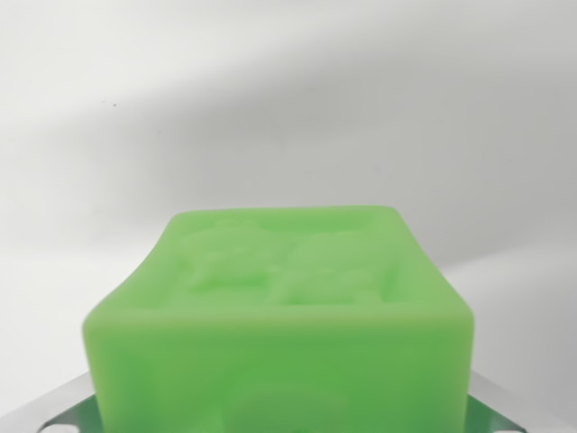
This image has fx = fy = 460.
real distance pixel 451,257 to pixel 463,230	1.1 centimetres.
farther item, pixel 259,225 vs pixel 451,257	Pixel 451,257.
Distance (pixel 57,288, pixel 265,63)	11.2 centimetres.
